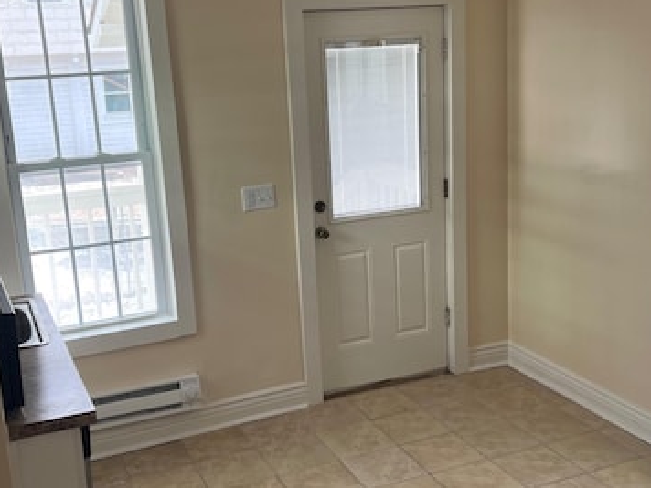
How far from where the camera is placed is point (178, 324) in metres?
3.88

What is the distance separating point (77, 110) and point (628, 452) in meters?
2.84

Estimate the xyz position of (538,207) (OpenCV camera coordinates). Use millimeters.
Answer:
(1098, -189, 4299)

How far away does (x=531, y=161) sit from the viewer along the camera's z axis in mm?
4294

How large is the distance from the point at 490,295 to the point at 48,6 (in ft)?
8.86

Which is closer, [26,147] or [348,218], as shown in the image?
[26,147]

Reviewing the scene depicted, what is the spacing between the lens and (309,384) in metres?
4.27

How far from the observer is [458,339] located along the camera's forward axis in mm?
4570

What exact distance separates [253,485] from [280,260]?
1.07 m

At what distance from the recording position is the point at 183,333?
390 centimetres

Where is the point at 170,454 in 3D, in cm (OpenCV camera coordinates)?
(-72, 98, 388)

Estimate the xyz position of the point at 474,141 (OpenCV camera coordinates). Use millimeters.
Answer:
(781, -537, 4359)

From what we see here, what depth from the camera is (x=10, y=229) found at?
3.48 m

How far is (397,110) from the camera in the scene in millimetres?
4234

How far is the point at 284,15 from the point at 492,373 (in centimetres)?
223

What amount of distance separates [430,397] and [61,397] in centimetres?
257

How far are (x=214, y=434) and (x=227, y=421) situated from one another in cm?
9

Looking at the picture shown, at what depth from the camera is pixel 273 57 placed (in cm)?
382

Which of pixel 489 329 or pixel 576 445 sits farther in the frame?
pixel 489 329

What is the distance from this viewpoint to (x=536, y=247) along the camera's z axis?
4.37 m

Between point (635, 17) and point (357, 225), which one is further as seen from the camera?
point (357, 225)
